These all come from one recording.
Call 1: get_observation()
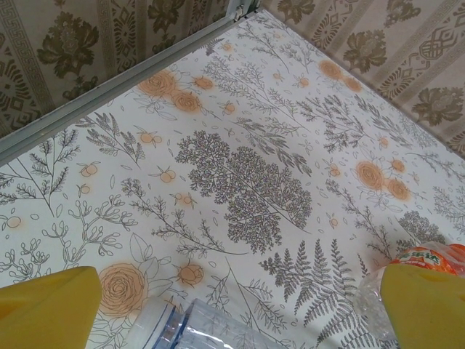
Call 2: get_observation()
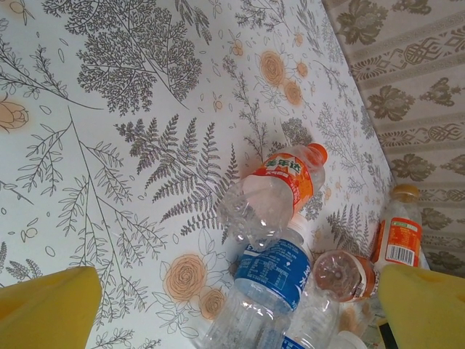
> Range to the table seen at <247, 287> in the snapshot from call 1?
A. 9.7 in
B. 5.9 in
A.
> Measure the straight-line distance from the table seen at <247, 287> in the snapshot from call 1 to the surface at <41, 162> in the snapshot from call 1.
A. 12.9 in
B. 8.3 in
B.
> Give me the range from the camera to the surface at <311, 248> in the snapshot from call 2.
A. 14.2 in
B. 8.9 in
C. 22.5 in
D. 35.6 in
A.
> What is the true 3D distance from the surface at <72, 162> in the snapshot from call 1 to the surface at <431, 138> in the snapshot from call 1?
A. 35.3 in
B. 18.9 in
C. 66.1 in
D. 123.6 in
B.
